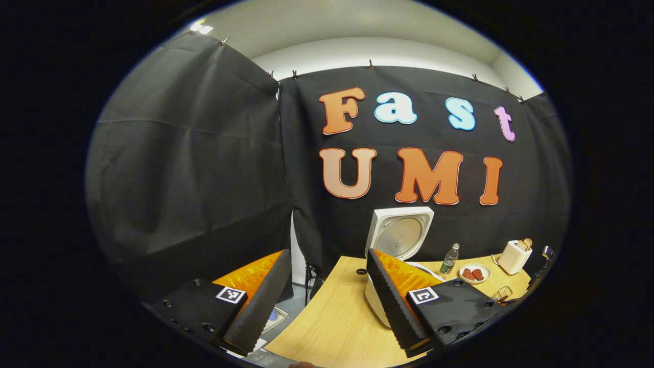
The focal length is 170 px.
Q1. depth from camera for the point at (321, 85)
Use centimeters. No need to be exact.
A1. roughly 88 cm

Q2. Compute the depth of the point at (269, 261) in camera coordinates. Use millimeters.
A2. roughly 117 mm

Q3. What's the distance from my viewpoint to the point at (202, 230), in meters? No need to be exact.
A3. roughly 0.41 m

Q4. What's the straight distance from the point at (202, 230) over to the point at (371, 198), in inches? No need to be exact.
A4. roughly 31 in

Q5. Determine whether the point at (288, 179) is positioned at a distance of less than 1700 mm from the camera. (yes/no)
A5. yes

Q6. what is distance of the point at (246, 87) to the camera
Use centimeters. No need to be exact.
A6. roughly 65 cm

